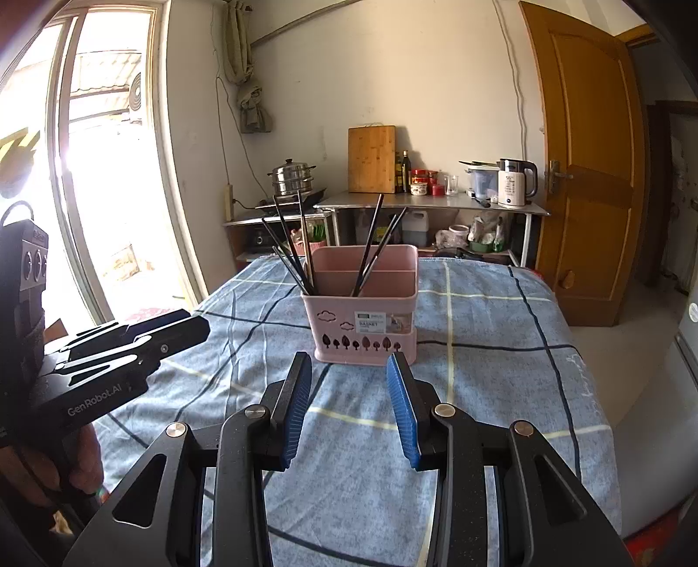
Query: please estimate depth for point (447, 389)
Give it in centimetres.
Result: 30.5 cm
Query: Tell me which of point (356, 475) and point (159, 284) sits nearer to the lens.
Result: point (356, 475)
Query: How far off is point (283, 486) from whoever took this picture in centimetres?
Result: 21.8 cm
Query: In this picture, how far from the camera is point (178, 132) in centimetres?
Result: 109.0 cm
